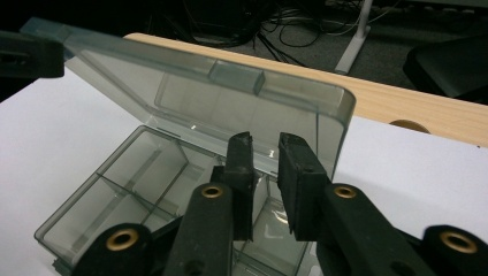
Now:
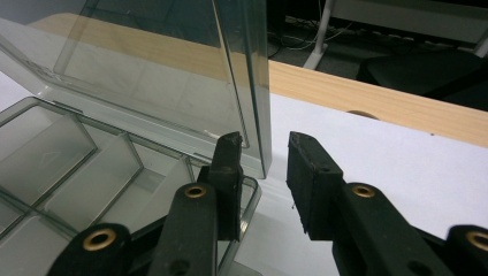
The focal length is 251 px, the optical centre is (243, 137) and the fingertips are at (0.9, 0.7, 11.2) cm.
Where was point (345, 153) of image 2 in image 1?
[391, 164]
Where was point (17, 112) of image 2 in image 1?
[134, 137]
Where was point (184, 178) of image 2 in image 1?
[264, 193]
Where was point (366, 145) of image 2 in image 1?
[412, 157]
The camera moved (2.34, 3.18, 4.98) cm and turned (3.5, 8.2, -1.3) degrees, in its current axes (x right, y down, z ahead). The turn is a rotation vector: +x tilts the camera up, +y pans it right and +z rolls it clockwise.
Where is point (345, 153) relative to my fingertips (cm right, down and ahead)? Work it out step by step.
Match in image 1: (391, 164)
Lens distortion: small
Corrected for the turn = (391, 164) rotated by (-3.5, -8.2, 1.3) degrees = (346, 180)
Parallax in y = 180 − 153 = 27 px
Pixels from centre = 180 − 137 = 43 px
Depth = (focal length × move down − pixels from centre × move ahead) ÷ parallax = (251 × 3.18 − 43 × 4.98) ÷ 27 = (798.18 − 214.14) ÷ 27 = 584.04 ÷ 27 = 21.6 cm
Right of the camera = (x − centre x) × depth ÷ focal length = (345 − 243) × 21.6 ÷ 251 = 8.8 cm
Down from the camera = (y − centre y) × depth ÷ focal length = (153 − 137) × 21.6 ÷ 251 = 1.4 cm
From the fingertips = (right, down, depth) − fingertips = (8.8, 1.4, 21.6) − (0.9, 0.7, 11.2) = (7.9, 0.7, 10.4) cm
Is that point where the fingertips would close? no
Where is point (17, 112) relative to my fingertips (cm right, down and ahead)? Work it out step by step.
Match in image 1: (134, 137)
Lens distortion: small
Corrected for the turn = (134, 137) rotated by (-3.5, -8.2, 1.3) degrees = (88, 150)
Parallax in x = 88 − 17 = 71 px
Pixels from centre = 88 − 243 = -155 px
Depth = (focal length × move right − pixels from centre × move ahead) ÷ parallax = (251 × 2.34 − (-155) × 4.98) ÷ 71 = (587.34 − (-771.9)) ÷ 71 = 1359.24 ÷ 71 = 19.1 cm
Right of the camera = (x − centre x) × depth ÷ focal length = (17 − 243) × 19.1 ÷ 251 = -17.2 cm
Down from the camera = (y − centre y) × depth ÷ focal length = (112 − 137) × 19.1 ÷ 251 = -1.9 cm
From the fingertips = (right, down, depth) − fingertips = (-17.2, -1.9, 19.1) − (0.9, 0.7, 11.2) = (-18.1, -2.6, 7.9) cm
Is that point where the fingertips would close? no
